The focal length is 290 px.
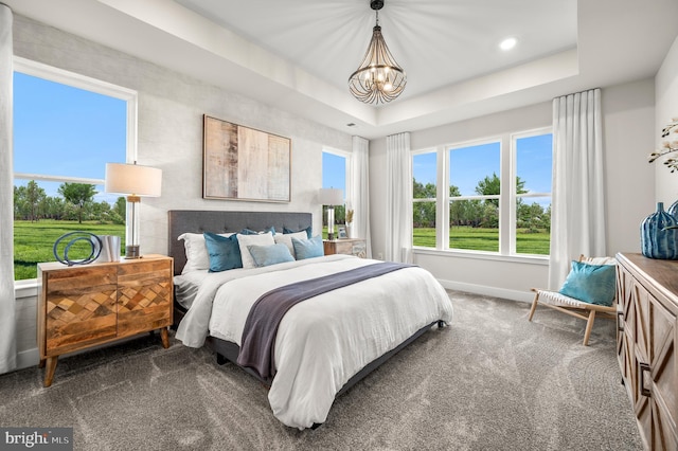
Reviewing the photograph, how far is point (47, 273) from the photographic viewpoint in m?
2.02

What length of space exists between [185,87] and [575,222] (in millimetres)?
4906

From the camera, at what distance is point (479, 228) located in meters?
4.74

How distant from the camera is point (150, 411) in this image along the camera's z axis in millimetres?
1793

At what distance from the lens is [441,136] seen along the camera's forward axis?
4953mm

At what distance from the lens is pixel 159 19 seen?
246cm

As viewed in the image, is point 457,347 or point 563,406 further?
point 457,347

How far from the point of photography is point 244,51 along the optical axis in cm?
307

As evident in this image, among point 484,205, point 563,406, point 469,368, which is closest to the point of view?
point 563,406

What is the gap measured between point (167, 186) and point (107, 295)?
1285 mm

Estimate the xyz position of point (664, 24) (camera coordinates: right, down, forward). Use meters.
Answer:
(2.62, -1.61, 2.37)

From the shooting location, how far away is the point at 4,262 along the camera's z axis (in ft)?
6.99

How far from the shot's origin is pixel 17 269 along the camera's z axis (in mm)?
2451

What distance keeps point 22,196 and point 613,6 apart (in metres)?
4.90

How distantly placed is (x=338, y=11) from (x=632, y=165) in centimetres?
368

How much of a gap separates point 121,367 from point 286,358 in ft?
5.26

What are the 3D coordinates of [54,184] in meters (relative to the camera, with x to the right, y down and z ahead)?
(-2.50, -0.36, 2.59)

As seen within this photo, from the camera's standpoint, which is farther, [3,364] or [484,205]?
[484,205]

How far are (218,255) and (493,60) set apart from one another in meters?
3.80

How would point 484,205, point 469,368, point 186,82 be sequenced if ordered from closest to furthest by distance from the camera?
point 469,368 → point 186,82 → point 484,205

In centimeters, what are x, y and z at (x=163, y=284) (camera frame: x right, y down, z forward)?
(-155, 52, 260)

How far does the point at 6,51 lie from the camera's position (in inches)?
84.4

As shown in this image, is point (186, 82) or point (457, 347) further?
point (186, 82)
